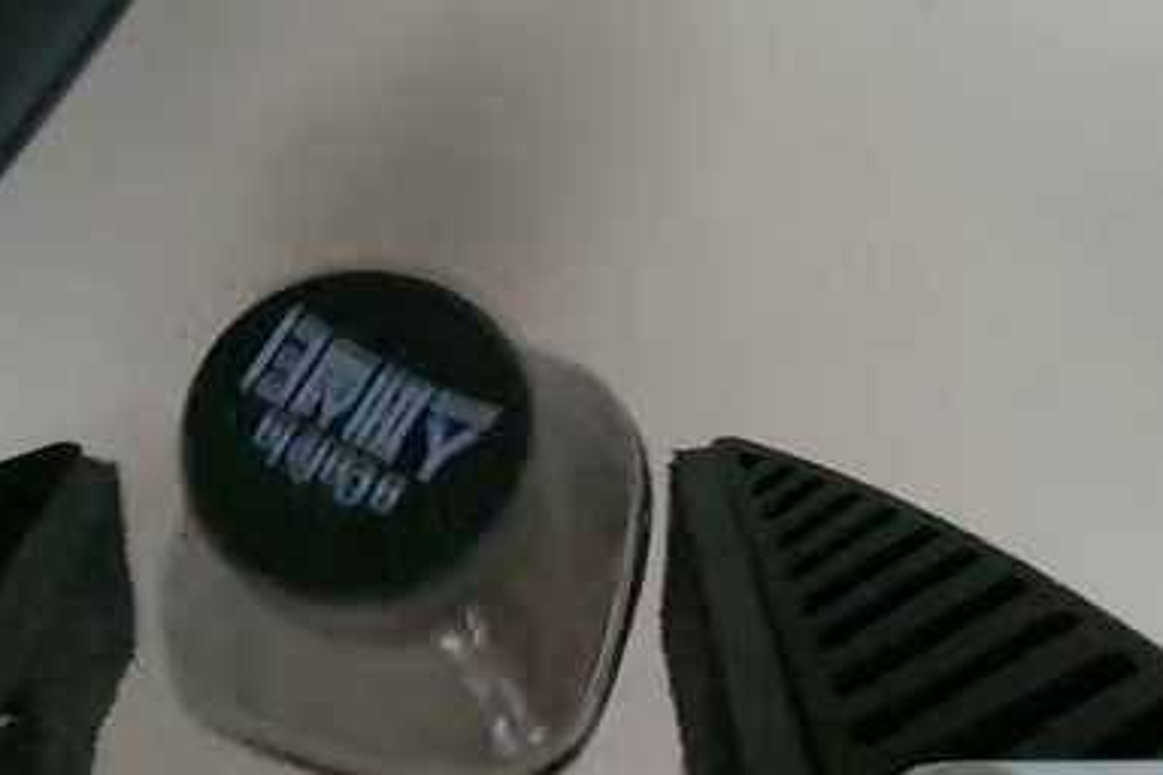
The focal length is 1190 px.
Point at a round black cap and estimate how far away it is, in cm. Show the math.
Position in the image: (361, 410)
Endpoints: (183, 437), (528, 437)
Span in pixels = 528 - 183 = 345 px
Real span ≈ 3.6 cm
Depth = focal length * real span / span in pixels = 1190 * 3.6 / 345 = 12.4 cm
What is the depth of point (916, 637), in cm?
8.9
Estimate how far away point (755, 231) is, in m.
0.31
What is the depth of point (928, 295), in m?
0.30
